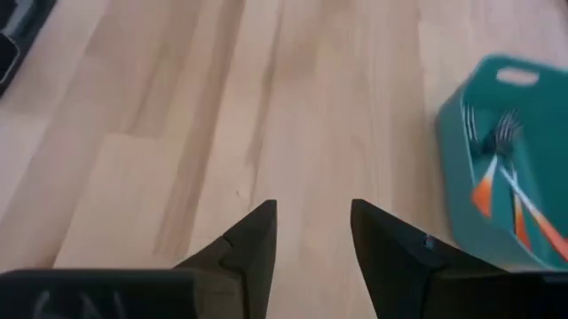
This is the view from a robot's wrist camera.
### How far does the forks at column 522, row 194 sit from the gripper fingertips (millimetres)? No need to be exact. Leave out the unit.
309

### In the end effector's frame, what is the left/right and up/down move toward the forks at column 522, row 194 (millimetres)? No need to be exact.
239 right and 84 down

